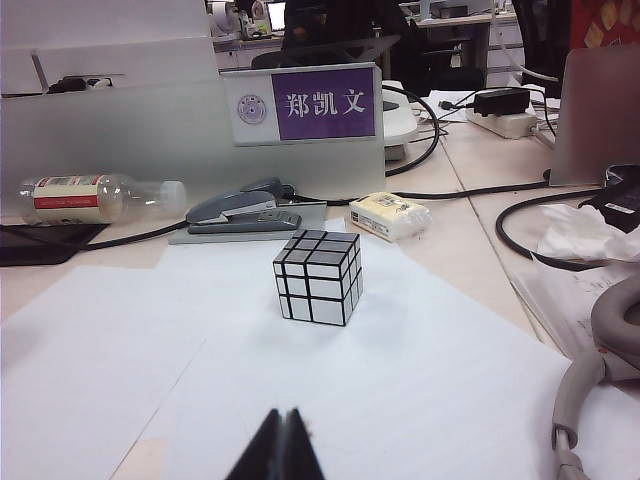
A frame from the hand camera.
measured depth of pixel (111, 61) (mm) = 696
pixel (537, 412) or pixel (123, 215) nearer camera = pixel (537, 412)
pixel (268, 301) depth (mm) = 412
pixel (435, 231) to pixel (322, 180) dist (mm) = 170
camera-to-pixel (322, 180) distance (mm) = 596
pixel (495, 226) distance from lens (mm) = 496
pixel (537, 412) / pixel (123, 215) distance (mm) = 523
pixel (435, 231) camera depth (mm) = 504
